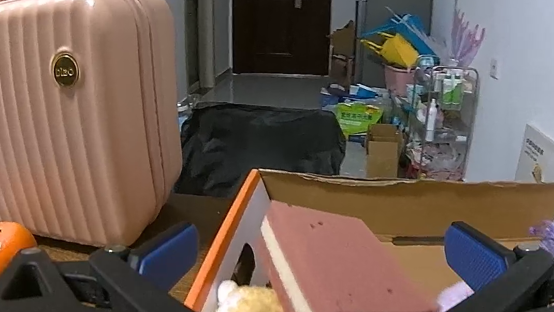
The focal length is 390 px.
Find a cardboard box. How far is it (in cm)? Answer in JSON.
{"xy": [383, 145], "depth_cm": 201.0}
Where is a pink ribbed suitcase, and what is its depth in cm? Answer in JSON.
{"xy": [49, 96], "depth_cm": 25.4}
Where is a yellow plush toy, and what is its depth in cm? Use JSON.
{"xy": [245, 309], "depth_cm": 18.4}
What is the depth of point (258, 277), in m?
0.286
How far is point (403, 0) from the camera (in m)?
2.707
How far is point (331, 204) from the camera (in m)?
0.361
